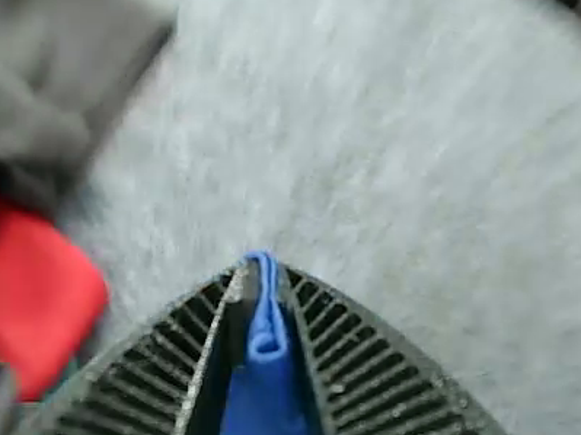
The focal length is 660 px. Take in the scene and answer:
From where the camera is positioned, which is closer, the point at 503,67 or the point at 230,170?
the point at 230,170

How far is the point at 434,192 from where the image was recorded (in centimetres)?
27.8

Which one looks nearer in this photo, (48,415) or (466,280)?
(48,415)

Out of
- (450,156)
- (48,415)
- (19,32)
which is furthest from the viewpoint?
(450,156)

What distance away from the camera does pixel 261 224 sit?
0.856 ft

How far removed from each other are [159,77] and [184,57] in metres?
0.013

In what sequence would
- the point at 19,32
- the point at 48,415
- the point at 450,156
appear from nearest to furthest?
the point at 48,415
the point at 19,32
the point at 450,156

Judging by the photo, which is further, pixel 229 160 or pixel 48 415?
pixel 229 160

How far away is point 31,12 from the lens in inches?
9.89

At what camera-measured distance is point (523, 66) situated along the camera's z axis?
297 mm

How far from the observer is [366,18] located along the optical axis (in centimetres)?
28.5

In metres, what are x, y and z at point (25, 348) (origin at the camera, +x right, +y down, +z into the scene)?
(-0.082, 0.040, 0.211)

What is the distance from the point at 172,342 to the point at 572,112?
24.9 cm

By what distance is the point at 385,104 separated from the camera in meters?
0.280

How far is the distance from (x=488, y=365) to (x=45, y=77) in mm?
205

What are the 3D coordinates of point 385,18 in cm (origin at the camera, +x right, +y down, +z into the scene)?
(4.2, -8.8, 28.7)

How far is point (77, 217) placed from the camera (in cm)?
24.8

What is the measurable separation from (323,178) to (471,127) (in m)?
0.071

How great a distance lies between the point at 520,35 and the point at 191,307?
0.240 meters

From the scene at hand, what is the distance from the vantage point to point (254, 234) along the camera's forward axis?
0.851 ft

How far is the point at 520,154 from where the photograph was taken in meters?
0.289

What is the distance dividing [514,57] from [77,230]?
0.664 ft

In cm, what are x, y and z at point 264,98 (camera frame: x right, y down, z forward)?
(-1.1, -4.9, 27.0)
